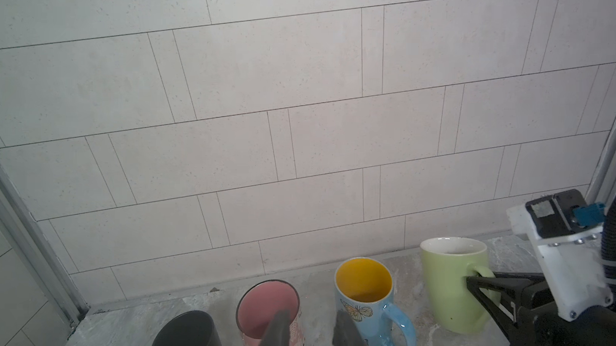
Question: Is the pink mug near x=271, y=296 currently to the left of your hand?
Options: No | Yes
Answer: Yes

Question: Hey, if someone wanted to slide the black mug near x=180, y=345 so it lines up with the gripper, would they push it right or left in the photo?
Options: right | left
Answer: right

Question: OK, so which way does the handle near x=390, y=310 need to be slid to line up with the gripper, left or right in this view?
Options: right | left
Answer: left

